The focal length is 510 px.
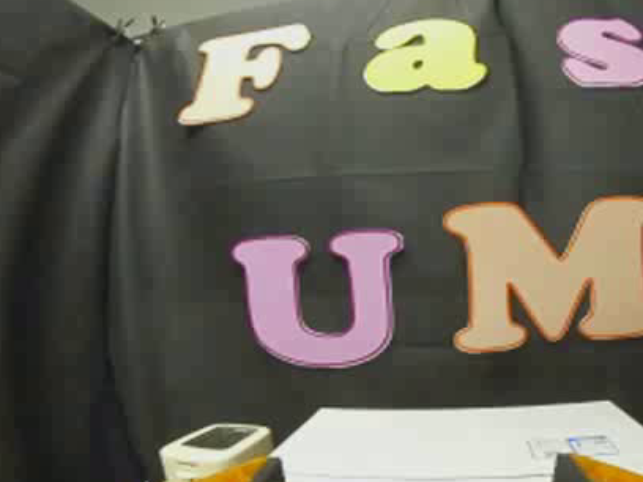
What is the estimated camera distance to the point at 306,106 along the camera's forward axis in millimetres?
903

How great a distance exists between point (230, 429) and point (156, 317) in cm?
27.7

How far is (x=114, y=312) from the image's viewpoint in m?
0.95

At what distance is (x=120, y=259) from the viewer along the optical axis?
0.96 metres

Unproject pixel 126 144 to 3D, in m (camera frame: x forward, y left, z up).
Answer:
(0.984, 0.414, 0.231)

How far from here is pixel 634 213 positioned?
714mm

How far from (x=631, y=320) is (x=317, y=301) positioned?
0.54 meters

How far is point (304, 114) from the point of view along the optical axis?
0.90 metres

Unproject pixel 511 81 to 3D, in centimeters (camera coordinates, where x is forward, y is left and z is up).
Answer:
(80.8, -32.5, 33.1)

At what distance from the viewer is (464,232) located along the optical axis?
2.582 feet

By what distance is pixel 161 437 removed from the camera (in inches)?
35.44

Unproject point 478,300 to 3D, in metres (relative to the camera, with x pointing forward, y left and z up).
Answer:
(0.771, -0.250, -0.107)

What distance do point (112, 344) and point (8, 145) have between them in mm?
488

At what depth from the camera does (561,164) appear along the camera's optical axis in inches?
29.77

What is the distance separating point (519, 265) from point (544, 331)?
131 mm

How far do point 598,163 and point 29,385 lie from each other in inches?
43.06

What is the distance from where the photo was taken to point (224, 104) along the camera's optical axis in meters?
0.95

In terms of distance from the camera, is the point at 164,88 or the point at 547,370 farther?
the point at 164,88

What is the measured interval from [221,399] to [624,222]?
80.0 cm
